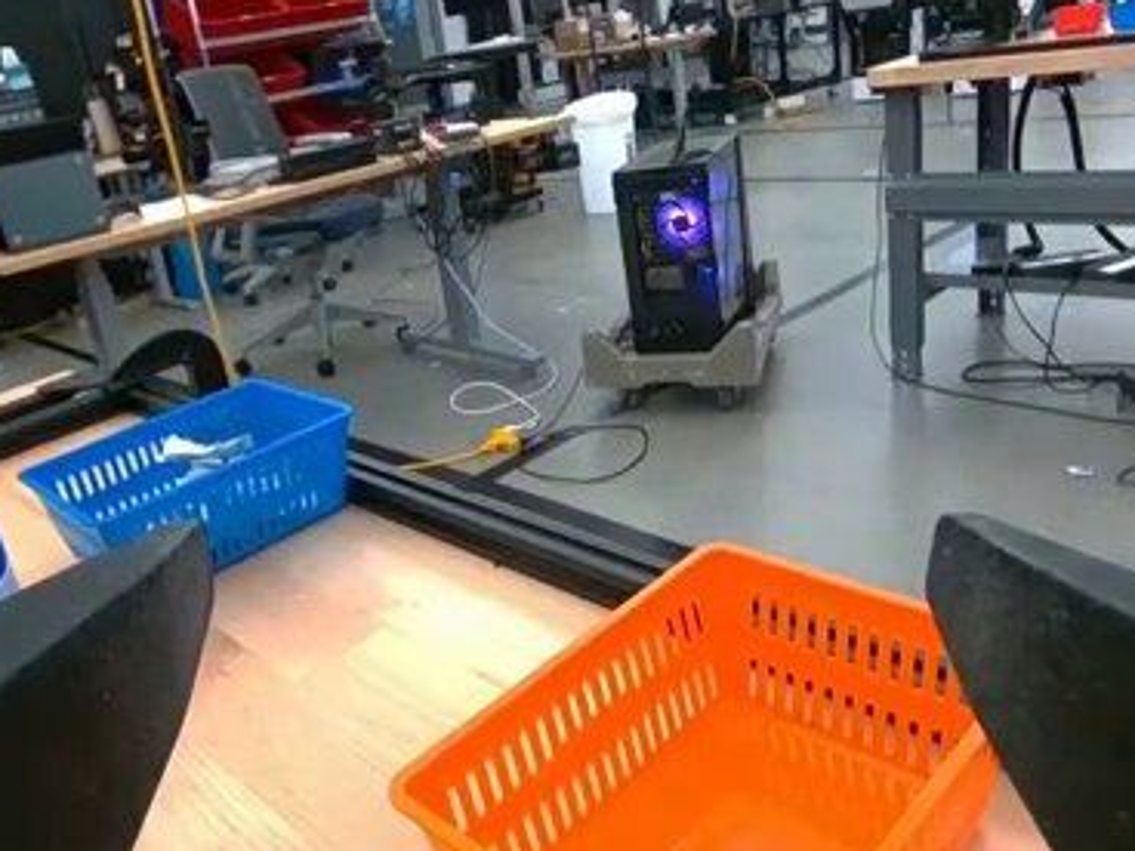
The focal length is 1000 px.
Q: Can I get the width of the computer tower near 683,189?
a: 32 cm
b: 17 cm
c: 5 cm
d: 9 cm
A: a: 32 cm
